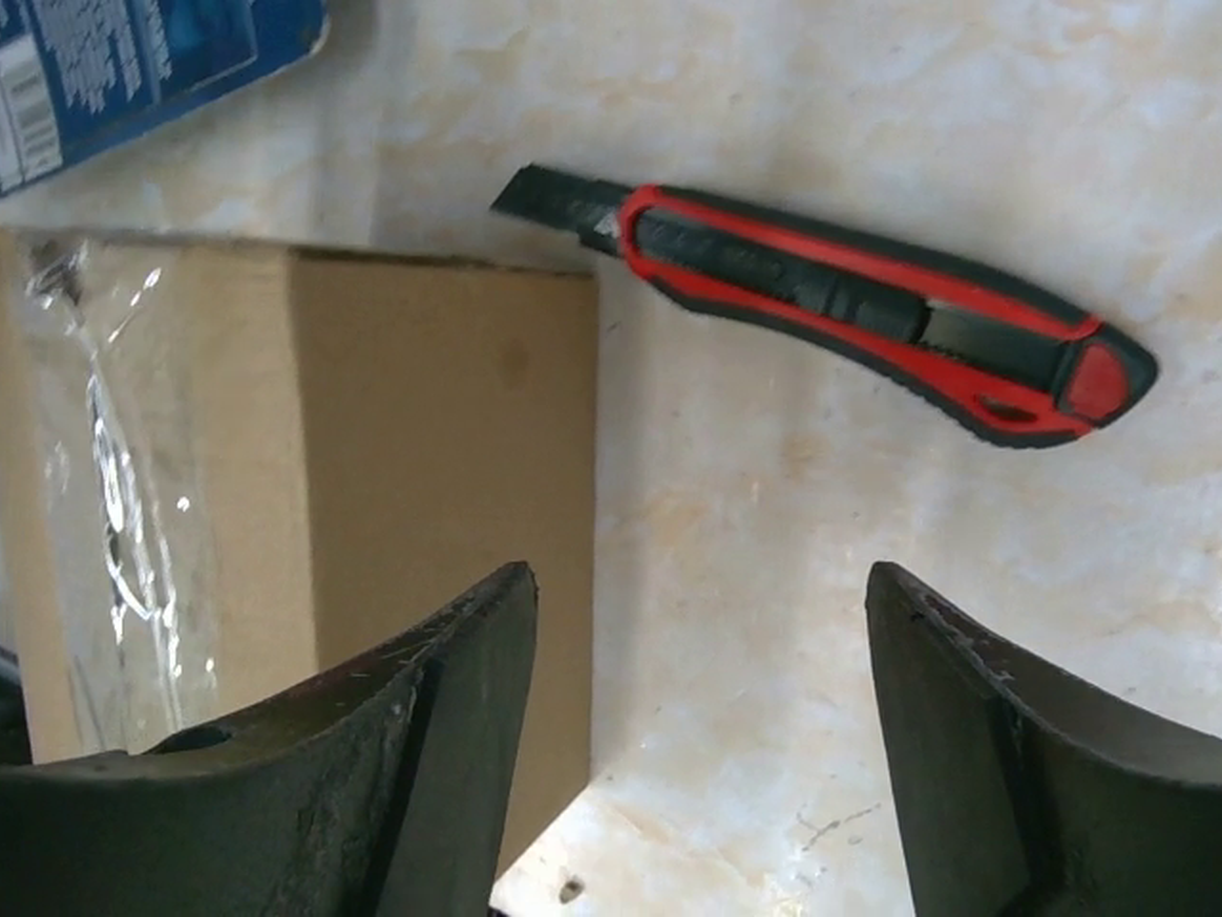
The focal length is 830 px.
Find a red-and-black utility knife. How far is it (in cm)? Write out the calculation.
Location: (1035, 373)
Endpoints: (593, 179), (1123, 413)
Span in pixels = sqrt((1123 - 593)**2 + (413 - 179)**2) = 579 px
Actual span ~ 15.7 cm
Depth = focal length * actual span / span in pixels = 830 * 15.7 / 579 = 22.5 cm
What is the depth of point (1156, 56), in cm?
19.5
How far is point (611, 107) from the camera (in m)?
0.246
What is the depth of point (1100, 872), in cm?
6.9
